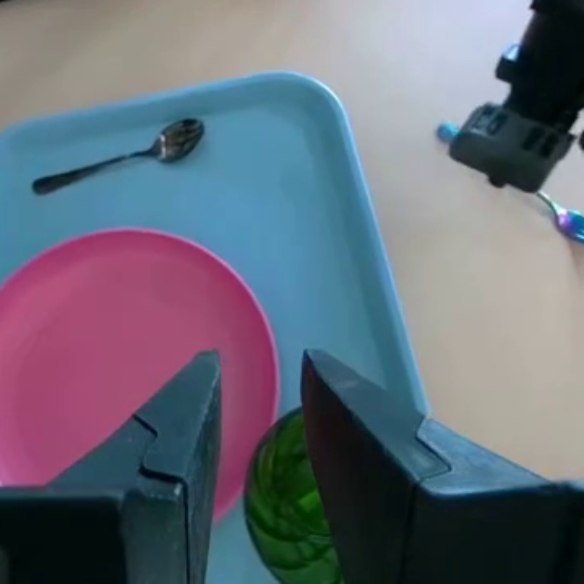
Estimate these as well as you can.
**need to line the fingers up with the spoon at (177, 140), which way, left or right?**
left

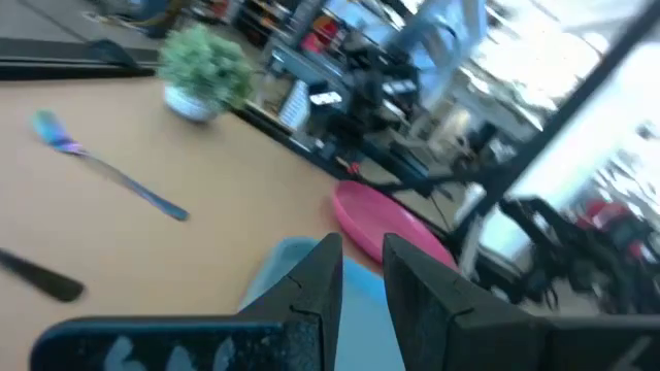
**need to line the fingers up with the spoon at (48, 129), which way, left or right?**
left

